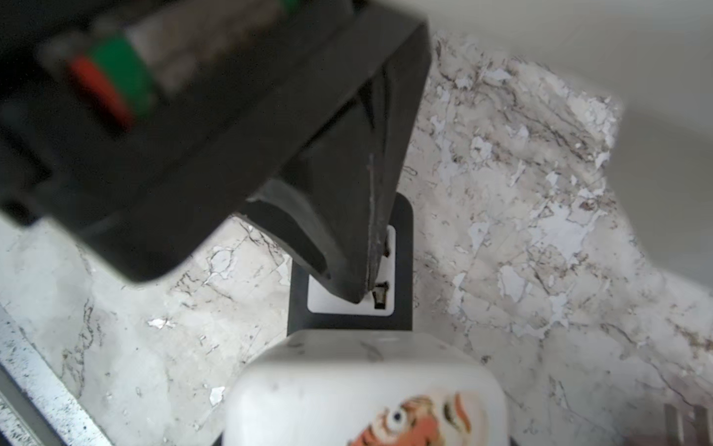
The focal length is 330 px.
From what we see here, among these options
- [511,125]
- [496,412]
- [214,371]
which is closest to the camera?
[496,412]

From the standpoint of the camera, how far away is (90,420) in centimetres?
14.7

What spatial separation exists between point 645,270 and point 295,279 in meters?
0.170

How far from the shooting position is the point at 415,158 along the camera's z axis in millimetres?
174

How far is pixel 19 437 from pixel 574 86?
327 millimetres

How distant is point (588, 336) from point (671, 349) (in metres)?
0.040

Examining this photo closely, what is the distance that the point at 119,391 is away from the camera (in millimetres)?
150

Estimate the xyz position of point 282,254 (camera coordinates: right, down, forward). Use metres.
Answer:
(-0.037, 0.015, 0.163)

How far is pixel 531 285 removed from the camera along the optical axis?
0.161 metres

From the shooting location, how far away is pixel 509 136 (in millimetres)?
177

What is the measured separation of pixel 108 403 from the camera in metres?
0.149

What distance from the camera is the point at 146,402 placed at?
0.490 feet

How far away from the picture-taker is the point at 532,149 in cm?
17.6

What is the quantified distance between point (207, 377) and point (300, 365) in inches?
4.57

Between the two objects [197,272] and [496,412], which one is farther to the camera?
[197,272]

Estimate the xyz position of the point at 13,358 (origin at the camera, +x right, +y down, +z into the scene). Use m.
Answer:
(-0.165, 0.061, 0.154)

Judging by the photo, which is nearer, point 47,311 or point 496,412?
point 496,412

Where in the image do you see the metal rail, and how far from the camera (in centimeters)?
(7, 414), 15.7 centimeters
